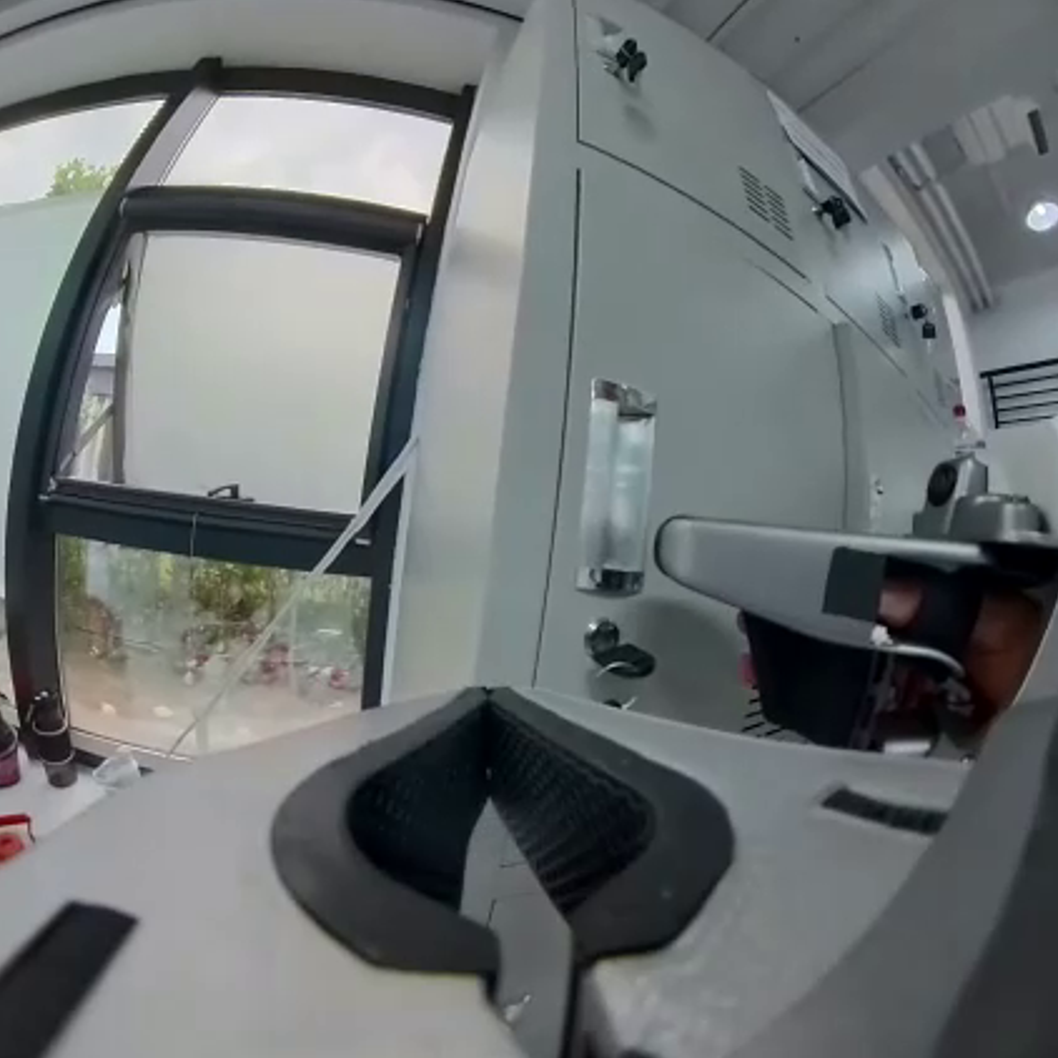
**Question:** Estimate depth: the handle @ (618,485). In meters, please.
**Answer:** about 0.183 meters

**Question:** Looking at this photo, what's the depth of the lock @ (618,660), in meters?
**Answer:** about 0.164 meters

